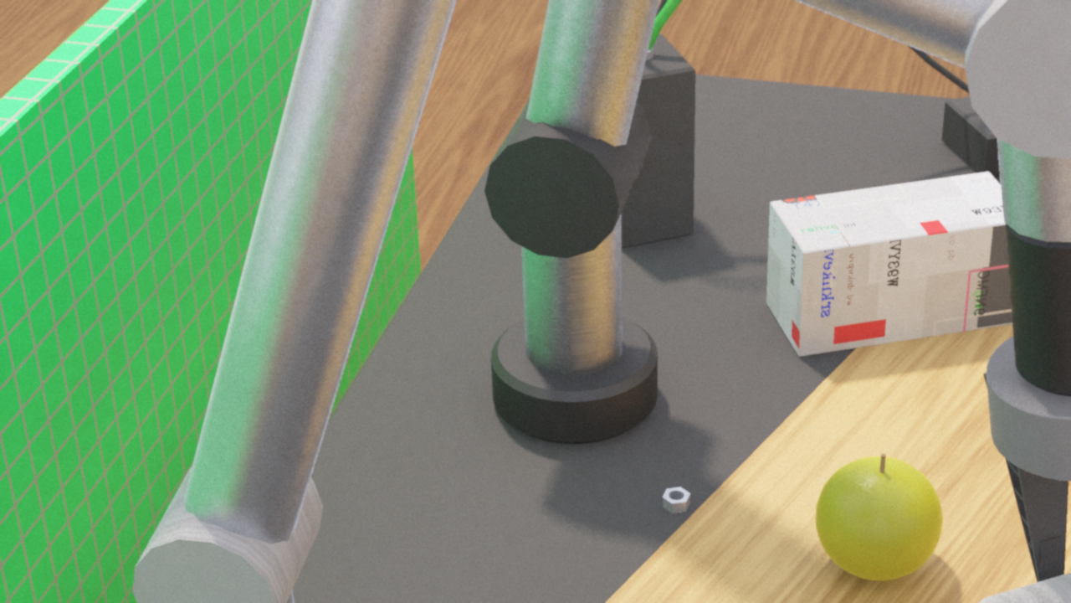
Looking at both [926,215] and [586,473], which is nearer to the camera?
[586,473]

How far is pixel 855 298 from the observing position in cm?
116.7

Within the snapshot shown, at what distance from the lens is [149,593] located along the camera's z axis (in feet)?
2.829

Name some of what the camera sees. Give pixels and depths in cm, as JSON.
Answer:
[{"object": "box", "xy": [889, 264], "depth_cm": 116.0}]

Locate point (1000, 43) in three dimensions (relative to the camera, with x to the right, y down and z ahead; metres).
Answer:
(0.152, -0.084, 0.662)

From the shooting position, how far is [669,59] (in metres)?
1.251

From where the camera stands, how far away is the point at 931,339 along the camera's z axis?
1192mm

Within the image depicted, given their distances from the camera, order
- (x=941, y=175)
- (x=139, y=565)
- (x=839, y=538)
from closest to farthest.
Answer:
1. (x=139, y=565)
2. (x=839, y=538)
3. (x=941, y=175)

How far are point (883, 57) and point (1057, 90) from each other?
247.3 centimetres

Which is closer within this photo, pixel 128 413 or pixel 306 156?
pixel 306 156

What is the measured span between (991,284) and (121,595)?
54.3cm

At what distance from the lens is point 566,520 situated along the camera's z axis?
1059mm

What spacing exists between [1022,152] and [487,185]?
39.8 cm

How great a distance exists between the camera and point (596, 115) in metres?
1.024

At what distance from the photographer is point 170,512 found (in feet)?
2.861

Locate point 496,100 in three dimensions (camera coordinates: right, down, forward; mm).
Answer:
(-58, -298, 3008)

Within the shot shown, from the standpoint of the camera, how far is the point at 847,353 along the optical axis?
3.882 feet

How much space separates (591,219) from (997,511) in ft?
0.855
